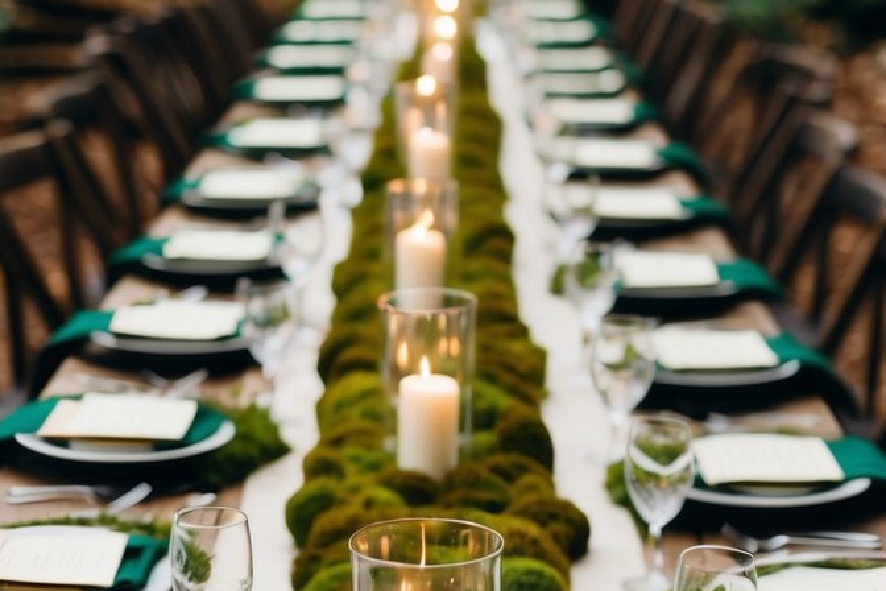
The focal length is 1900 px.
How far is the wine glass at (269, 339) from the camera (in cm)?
292.0
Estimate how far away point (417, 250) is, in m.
3.211
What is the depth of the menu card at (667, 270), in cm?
372.7
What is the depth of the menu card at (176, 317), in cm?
335.0
